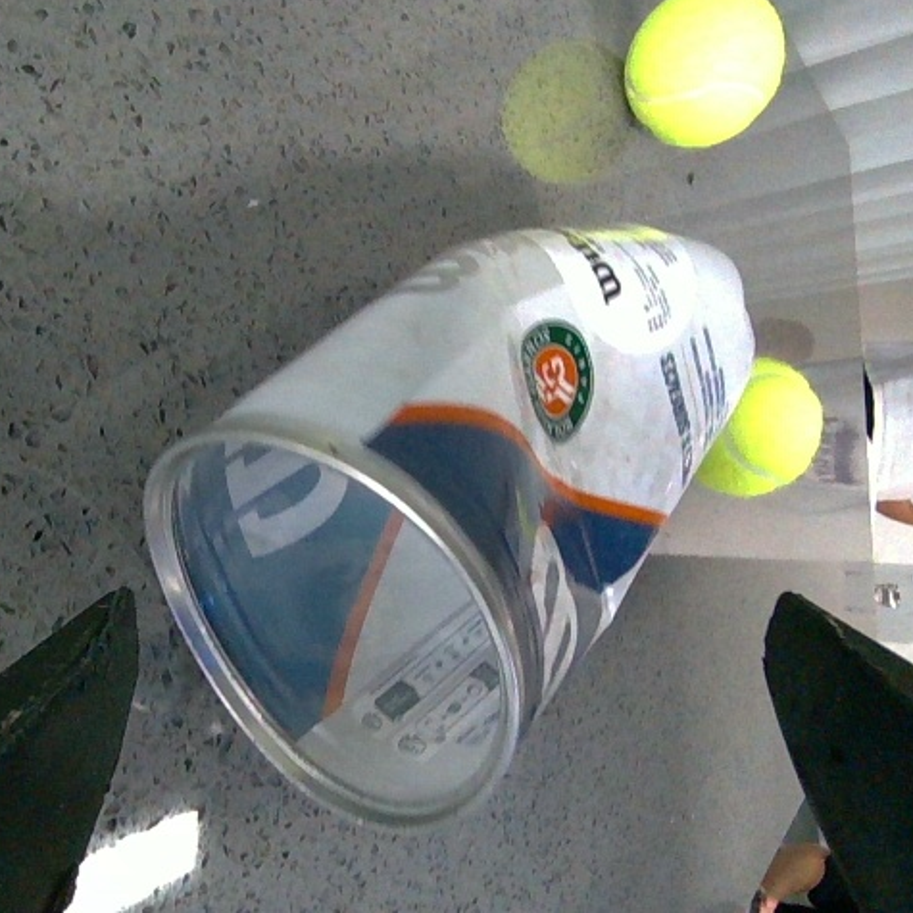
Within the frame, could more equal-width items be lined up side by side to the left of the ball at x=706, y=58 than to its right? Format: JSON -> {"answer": "yes"}
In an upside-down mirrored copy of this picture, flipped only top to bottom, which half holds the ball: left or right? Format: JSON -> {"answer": "right"}
